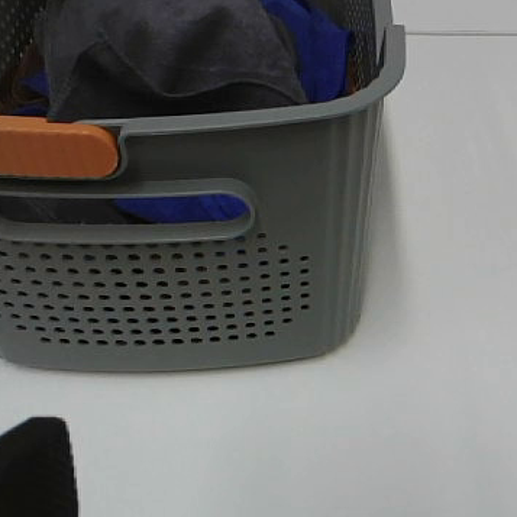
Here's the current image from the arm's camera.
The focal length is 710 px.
<question>How far must the jaws travel forward to reach the level of the dark charcoal-grey terry towel seen at 174,36? [centimetres] Number only.</question>
<answer>40.7</answer>
<question>Which way is the grey perforated basket seen at 174,272, left or right of the gripper jaws?</question>
<answer>left</answer>
<question>Determine, in the wrist camera frame, whether the TCP must shift up or down to point straight at the dark charcoal-grey terry towel seen at 174,36.</question>
<answer>up</answer>
<question>Does the end effector need a leftward or rightward shift to align with the dark charcoal-grey terry towel seen at 174,36?</question>
<answer>left</answer>
